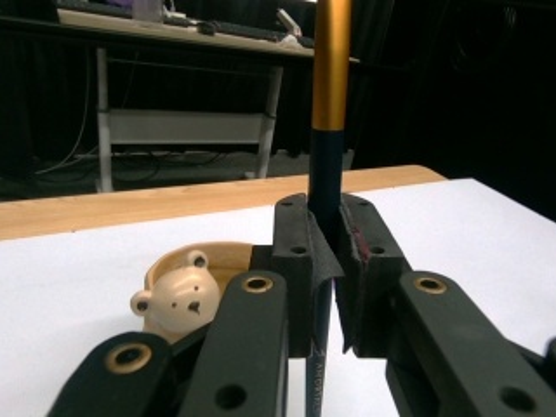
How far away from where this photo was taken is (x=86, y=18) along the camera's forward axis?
102.8 cm

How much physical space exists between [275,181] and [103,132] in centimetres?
120.1

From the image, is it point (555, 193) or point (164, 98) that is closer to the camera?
point (555, 193)

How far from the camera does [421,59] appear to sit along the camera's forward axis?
1397 mm

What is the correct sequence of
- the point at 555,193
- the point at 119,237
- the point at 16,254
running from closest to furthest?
the point at 16,254, the point at 119,237, the point at 555,193

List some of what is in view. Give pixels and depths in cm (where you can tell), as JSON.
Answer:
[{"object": "handle", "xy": [325, 164]}, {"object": "cup", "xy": [193, 282], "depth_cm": 15.3}]

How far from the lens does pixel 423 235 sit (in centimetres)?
43.3

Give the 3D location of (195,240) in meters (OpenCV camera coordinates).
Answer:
(-0.076, 0.030, 0.349)

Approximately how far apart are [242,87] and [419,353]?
1804 millimetres

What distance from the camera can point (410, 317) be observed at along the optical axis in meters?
0.065

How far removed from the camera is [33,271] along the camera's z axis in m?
0.281

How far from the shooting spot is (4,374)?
21.0cm

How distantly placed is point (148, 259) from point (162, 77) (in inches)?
56.20

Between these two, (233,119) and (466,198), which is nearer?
(466,198)

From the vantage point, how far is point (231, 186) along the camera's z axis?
0.494 meters

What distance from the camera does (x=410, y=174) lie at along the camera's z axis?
658 millimetres

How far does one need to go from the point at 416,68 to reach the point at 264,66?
0.684m

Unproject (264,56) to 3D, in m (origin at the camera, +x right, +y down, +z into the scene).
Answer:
(-0.039, -0.463, 1.147)
